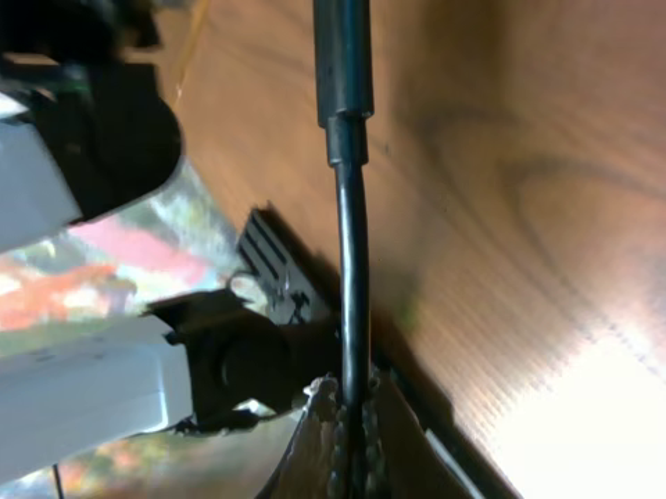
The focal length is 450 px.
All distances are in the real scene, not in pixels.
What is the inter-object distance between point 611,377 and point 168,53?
2.373 ft

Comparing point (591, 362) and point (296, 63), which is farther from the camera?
point (296, 63)

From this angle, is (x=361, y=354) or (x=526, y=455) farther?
(x=526, y=455)

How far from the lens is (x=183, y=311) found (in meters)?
0.30

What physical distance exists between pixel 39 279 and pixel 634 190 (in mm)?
893

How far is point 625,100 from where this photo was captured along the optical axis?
0.817ft

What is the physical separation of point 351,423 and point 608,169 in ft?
0.80

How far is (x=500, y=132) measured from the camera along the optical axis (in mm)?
305

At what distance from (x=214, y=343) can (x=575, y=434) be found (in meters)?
0.22

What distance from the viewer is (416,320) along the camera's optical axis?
1.145ft

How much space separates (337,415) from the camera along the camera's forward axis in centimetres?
7.9

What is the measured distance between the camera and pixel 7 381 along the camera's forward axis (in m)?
0.21

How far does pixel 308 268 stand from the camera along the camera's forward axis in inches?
17.75

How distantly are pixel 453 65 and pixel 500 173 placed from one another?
0.10m

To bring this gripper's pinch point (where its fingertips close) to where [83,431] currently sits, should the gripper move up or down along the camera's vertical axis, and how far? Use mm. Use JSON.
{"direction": "down", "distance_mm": 58}

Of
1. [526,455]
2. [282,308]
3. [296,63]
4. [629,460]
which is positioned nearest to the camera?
[629,460]

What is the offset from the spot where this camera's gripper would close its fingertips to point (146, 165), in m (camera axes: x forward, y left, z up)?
(0.134, 0.096, 0.077)

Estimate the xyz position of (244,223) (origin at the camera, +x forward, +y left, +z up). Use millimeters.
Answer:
(552, 107, 31)

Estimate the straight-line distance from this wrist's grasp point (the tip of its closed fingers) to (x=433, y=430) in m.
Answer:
0.26

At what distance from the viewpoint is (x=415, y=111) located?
363 millimetres

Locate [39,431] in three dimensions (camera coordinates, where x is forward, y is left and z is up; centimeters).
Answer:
(21.8, 14.1, -8.8)

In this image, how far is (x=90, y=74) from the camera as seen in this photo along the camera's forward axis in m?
0.21

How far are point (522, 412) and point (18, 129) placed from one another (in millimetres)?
311

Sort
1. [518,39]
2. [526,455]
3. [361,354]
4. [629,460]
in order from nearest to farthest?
[361,354] → [629,460] → [526,455] → [518,39]

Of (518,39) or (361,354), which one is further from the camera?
(518,39)

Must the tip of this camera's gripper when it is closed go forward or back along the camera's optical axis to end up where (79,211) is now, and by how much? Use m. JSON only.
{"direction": "forward", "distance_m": 0.120}

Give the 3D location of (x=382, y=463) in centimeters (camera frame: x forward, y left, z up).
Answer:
(6.3, -0.7, -3.0)
